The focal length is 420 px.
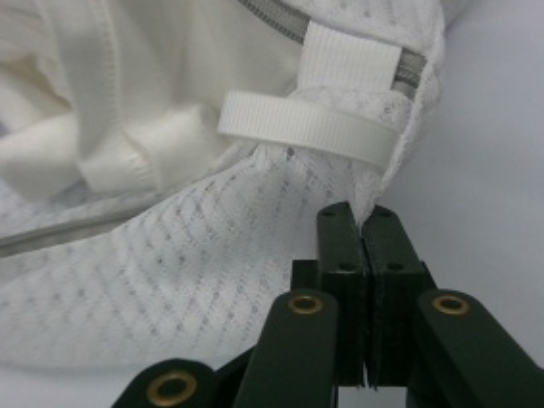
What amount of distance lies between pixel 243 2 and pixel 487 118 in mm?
115

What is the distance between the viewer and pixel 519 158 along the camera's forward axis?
0.167 metres

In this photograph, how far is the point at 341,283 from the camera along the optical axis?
0.077 meters

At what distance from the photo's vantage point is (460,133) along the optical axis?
0.583 feet

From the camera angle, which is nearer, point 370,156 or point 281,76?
point 370,156

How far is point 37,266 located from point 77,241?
0.019 m

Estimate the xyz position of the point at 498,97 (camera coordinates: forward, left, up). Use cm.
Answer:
(18.1, -10.4, 4.9)

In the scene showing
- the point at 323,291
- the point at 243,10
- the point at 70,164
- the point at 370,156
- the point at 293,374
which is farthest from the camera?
the point at 70,164

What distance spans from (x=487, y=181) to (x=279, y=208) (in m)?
0.095

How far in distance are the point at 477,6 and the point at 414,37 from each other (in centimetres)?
12.3

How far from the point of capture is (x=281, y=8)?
0.451ft

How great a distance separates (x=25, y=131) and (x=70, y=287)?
6.7 cm

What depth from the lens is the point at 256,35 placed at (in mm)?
145

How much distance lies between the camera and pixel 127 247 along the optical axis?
15.6cm

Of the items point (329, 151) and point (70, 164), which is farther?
point (70, 164)

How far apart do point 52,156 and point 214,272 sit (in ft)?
0.276

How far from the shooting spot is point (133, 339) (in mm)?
147

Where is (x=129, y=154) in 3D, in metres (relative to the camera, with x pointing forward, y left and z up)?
(0.171, 0.055, 0.019)

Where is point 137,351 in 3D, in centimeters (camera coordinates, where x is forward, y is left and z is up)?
(14.6, 4.5, -5.0)

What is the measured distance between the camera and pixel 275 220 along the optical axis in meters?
0.133

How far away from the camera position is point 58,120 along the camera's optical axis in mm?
177

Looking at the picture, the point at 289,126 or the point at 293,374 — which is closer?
the point at 293,374

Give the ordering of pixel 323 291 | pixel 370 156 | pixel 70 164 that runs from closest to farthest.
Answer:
pixel 323 291 < pixel 370 156 < pixel 70 164
